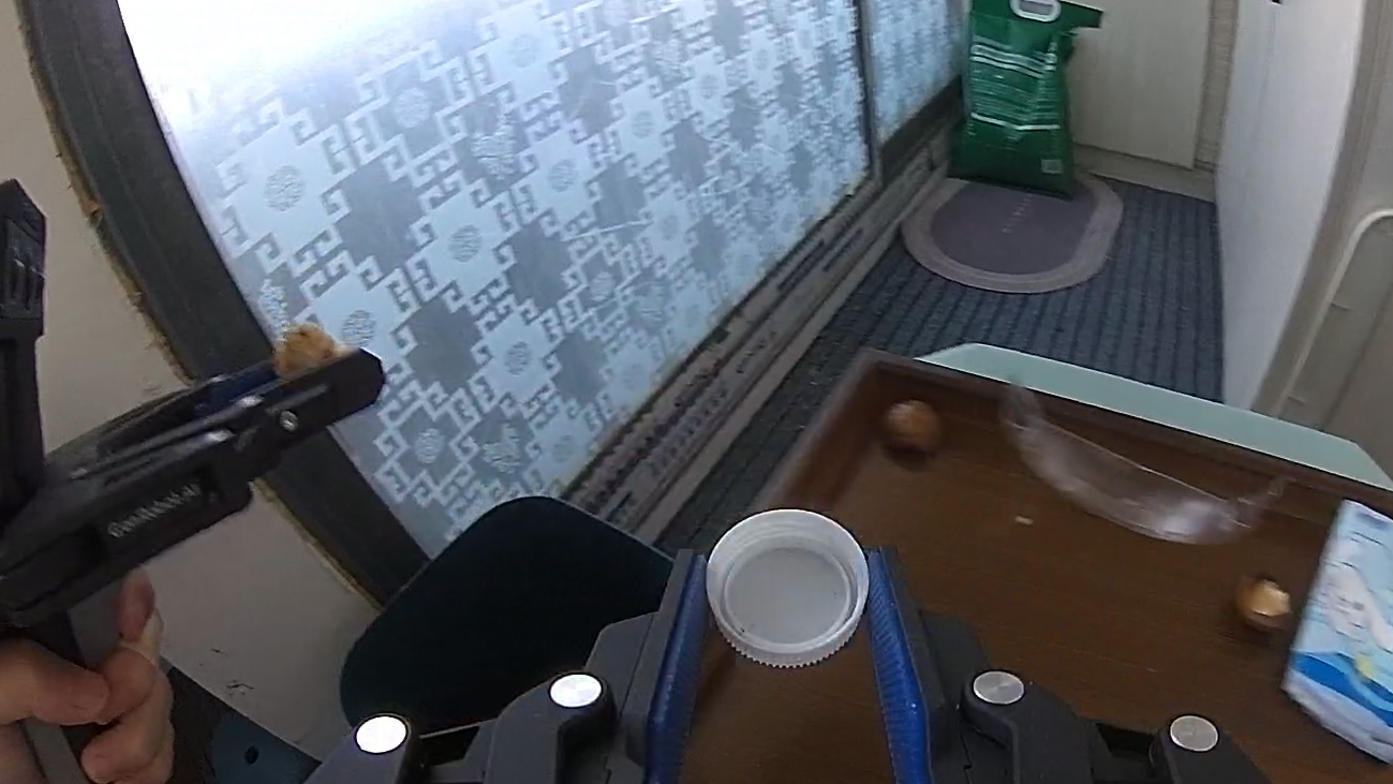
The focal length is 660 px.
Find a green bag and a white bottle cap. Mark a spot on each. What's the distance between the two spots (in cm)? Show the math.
Green bag: at (1019, 95), depth ~ 115.3 cm
White bottle cap: at (787, 587), depth ~ 12.1 cm
Difference across the image ~ 77.9 cm
Depth difference = 115.3 - 12.1 = 103.2 cm
Distance = sqrt(difference across the image**2 + depth difference**2) = sqrt(77.9**2 + 103.2**2) = 129.3 cm
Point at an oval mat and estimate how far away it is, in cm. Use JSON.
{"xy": [1013, 230], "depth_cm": 114.2}
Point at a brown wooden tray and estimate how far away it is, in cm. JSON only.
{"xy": [1109, 689], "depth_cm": 15.1}
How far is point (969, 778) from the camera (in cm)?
6.7
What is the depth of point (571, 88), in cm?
49.5
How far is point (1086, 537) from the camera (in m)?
0.19
